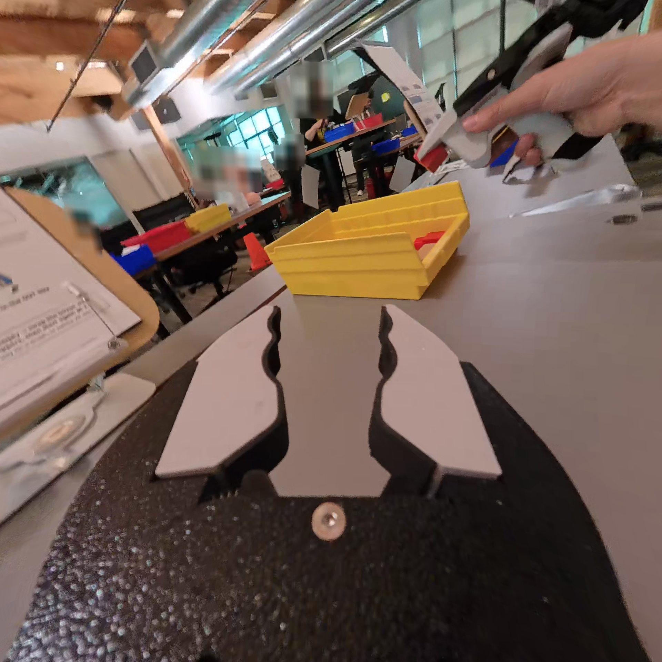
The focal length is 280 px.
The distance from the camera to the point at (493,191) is 0.929 metres.
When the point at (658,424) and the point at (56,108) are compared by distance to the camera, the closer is the point at (658,424).
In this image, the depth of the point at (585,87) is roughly 0.221 metres.
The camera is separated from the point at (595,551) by 0.049 metres.
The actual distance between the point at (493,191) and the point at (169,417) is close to 1.147 metres.
